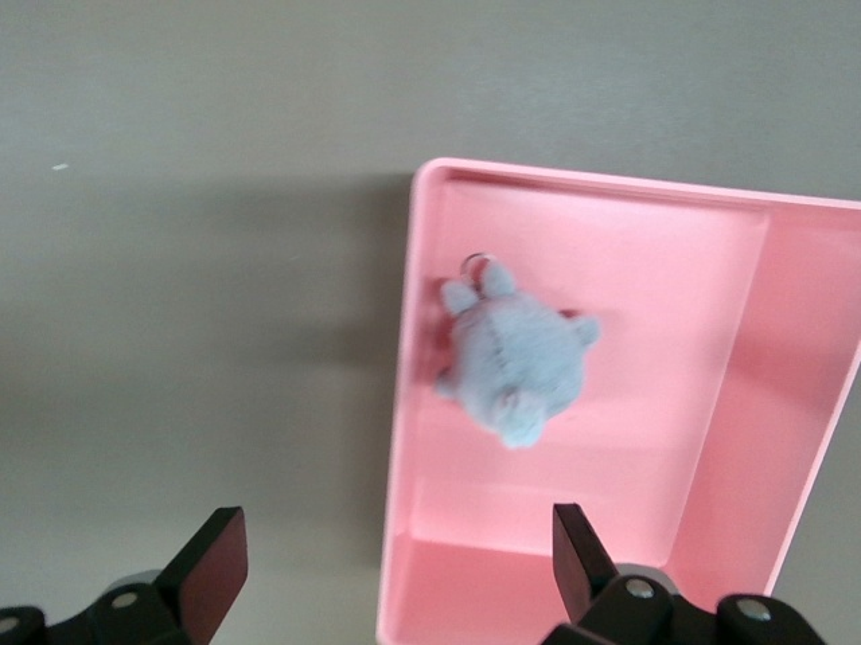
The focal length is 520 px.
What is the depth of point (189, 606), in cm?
11.5
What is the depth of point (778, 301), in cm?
33.1
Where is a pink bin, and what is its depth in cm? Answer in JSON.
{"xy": [724, 292], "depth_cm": 35.8}
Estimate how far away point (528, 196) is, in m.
0.346
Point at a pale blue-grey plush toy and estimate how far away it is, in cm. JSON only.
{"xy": [515, 372], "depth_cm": 31.1}
